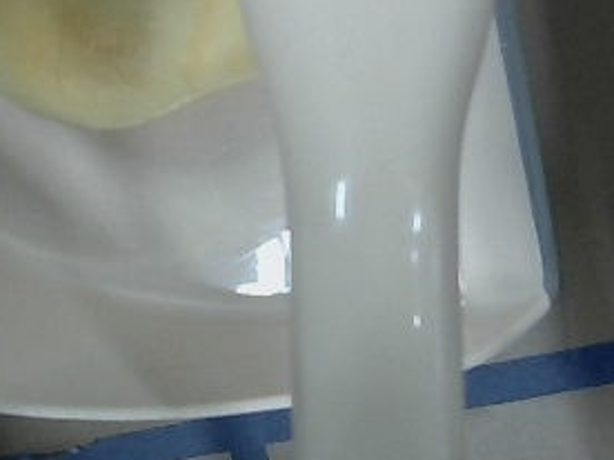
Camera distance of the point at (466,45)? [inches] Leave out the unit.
5.3

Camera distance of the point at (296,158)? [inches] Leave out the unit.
5.3

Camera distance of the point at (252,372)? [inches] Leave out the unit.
8.6

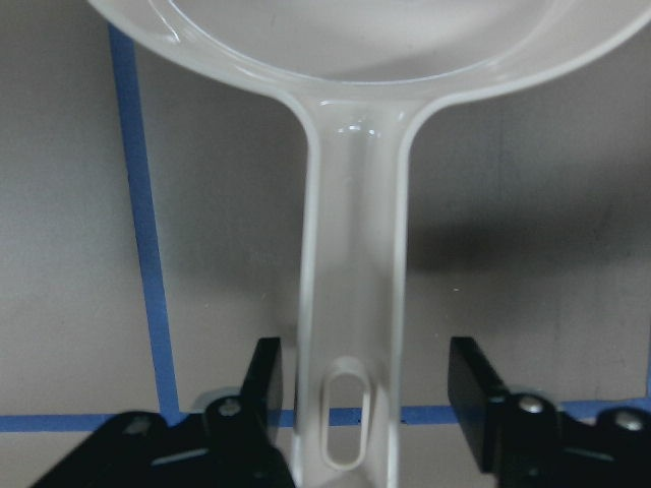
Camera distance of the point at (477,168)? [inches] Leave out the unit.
8.2

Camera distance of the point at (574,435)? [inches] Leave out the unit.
4.0

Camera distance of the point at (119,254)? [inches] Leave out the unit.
8.6

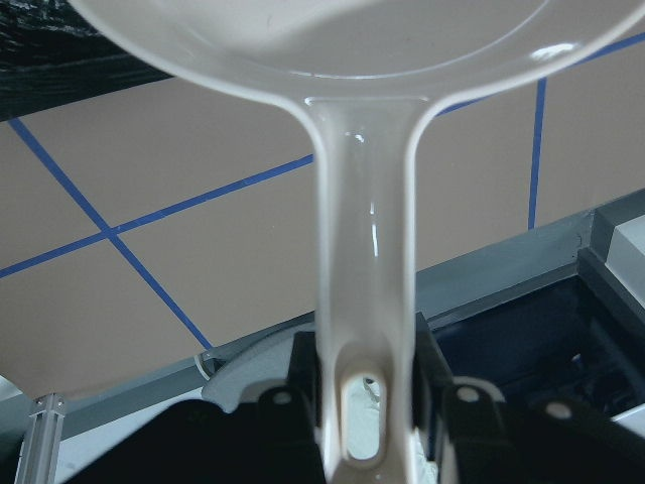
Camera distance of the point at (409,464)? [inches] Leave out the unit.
5.6

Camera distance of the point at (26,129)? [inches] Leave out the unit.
15.4

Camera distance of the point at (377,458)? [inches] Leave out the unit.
6.0

